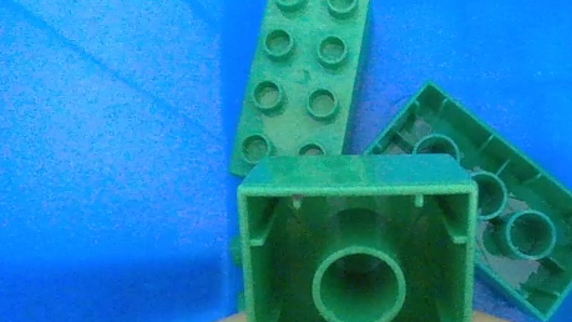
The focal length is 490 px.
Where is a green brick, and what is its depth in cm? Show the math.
Location: (317, 20)
Opposite edges: (251, 70), (354, 92)
Span in pixels = √((354 - 251)² + (92 - 70)²) = 105 px
Physical span ≈ 3.1 cm
Distance = focal length · physical span / span in pixels = 490 · 3.1 / 105 = 14.5 cm
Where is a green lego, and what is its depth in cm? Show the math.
Location: (358, 241)
Opposite edges: (246, 302), (471, 302)
Span in pixels = 471 - 246 = 225 px
Physical span ≈ 3.1 cm
Distance = focal length · physical span / span in pixels = 490 · 3.1 / 225 = 6.8 cm
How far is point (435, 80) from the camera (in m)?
0.160
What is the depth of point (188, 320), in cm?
12.2
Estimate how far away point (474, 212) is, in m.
0.067
